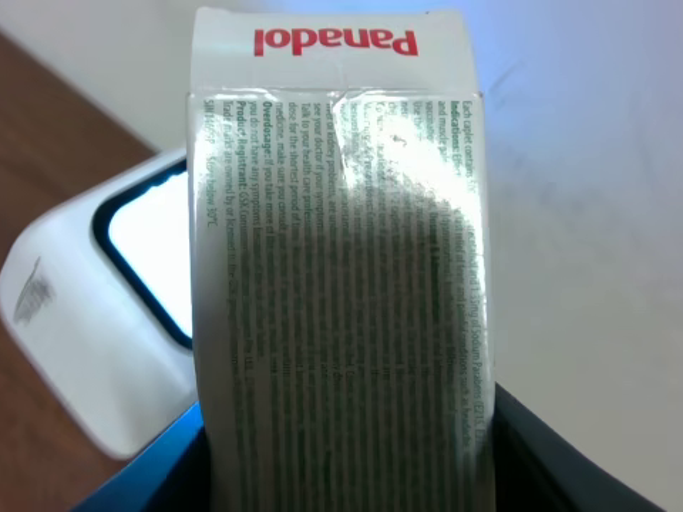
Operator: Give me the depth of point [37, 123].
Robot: 10.3 inches
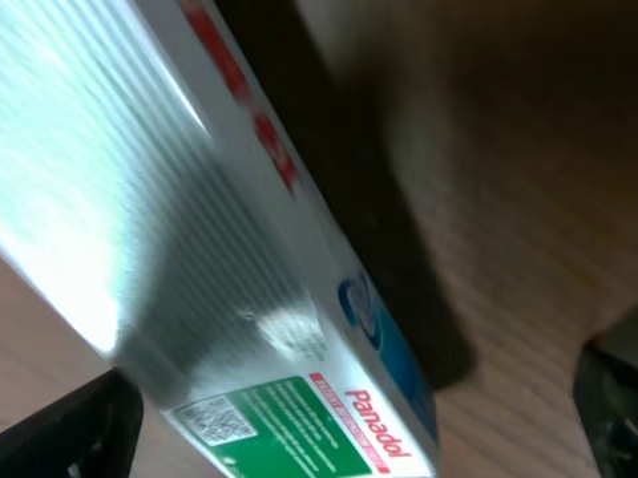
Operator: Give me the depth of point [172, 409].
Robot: 3.9 inches
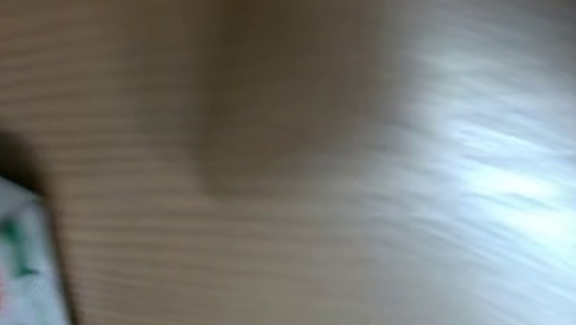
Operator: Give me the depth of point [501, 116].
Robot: 3.1 inches
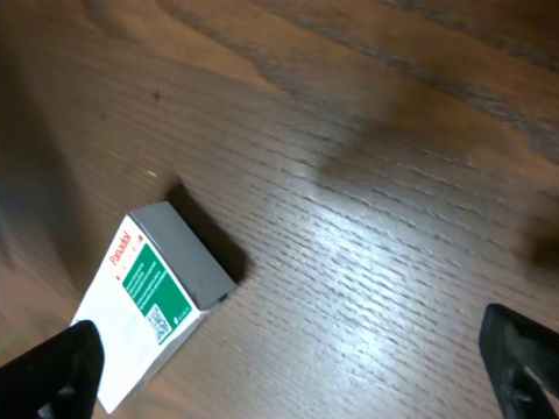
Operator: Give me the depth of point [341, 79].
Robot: 4.6 inches
